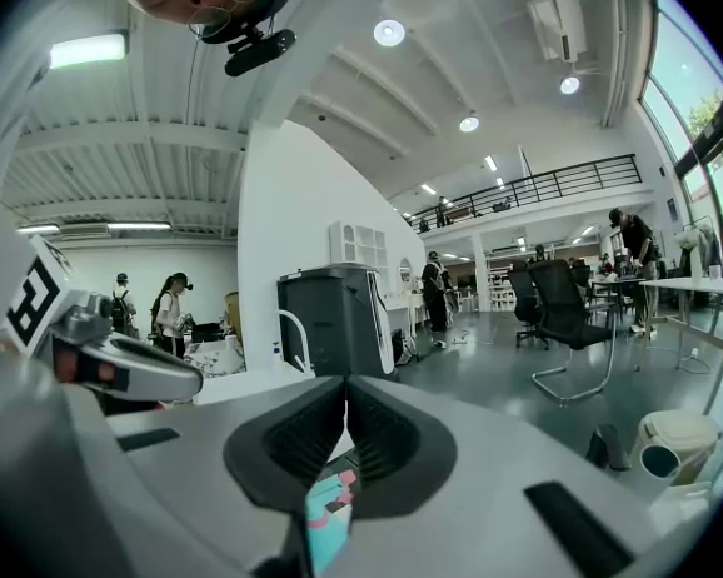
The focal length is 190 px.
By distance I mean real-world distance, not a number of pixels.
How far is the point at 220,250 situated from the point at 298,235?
2.756m

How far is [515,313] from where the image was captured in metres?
2.082

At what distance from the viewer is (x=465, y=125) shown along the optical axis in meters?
3.410

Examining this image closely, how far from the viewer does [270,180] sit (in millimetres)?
1227

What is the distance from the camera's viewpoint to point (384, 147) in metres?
5.362

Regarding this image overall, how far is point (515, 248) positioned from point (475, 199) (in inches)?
78.98

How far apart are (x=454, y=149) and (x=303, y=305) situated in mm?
6542

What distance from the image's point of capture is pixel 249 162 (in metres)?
1.088

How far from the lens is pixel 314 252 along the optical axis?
2.286 meters

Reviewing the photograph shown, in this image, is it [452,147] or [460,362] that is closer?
[460,362]

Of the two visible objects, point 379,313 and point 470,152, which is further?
point 470,152

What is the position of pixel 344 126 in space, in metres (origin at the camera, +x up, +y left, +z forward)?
(4.661, 0.433, 4.428)

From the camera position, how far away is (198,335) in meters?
1.638

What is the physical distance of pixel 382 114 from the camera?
4259 mm

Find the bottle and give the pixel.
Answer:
(327, 522)

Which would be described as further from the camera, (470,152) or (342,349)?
(470,152)

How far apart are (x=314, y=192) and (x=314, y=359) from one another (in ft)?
7.093

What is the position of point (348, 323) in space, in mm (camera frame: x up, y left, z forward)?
(-194, 73, 1048)
